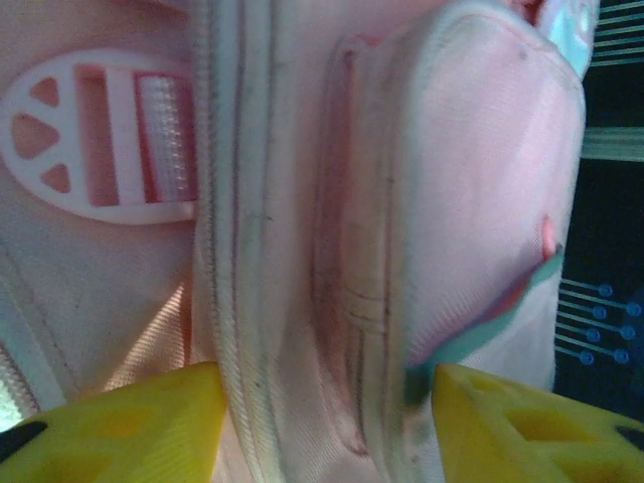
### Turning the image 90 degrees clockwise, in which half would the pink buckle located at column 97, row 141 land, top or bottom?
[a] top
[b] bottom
[a]

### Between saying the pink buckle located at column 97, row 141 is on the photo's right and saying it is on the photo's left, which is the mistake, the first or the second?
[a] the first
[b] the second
[a]

